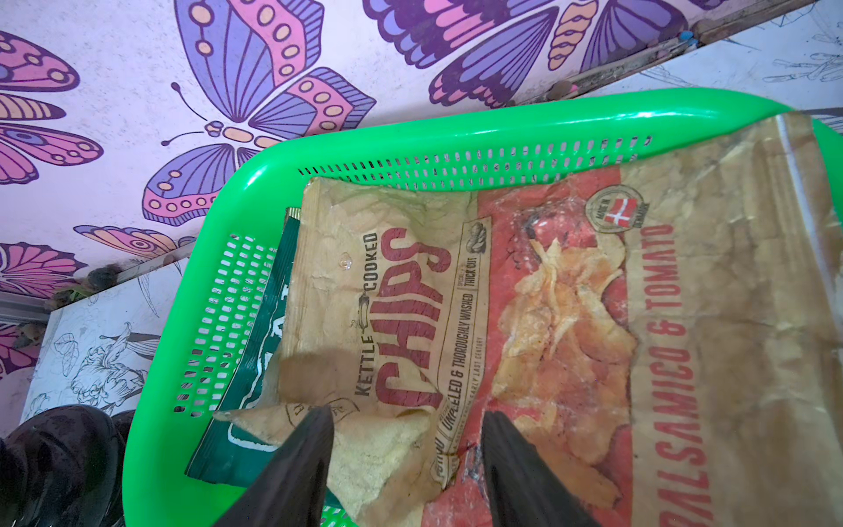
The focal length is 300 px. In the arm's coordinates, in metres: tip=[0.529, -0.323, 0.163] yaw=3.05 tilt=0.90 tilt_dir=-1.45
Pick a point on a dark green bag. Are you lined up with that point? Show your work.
Dark green bag: at (255, 365)
Going straight down, the gripper lands at: (448, 410)
Offset right in the image ≈ -0.153 m
Offset up in the image ≈ 0.029 m
Image right, in the arm's axes = (cos(yaw), sin(yaw)) = (cos(3.05), sin(3.05)) = (-0.996, 0.091)
Image up, in the arm's axes = (-sin(yaw), cos(yaw)) = (-0.091, -0.996)
Move = offset right × image right + offset up × image up = -0.153 × (-0.996, 0.091) + 0.029 × (-0.091, -0.996) = (0.150, -0.043) m
Target = tip + move = (0.529, -0.323) + (0.150, -0.043) = (0.679, -0.366) m
Distance to move = √(0.150² + (-0.043)²) = 0.156 m
Lined up (within 0.02 m)? 0.156 ≥ 0.02, so no
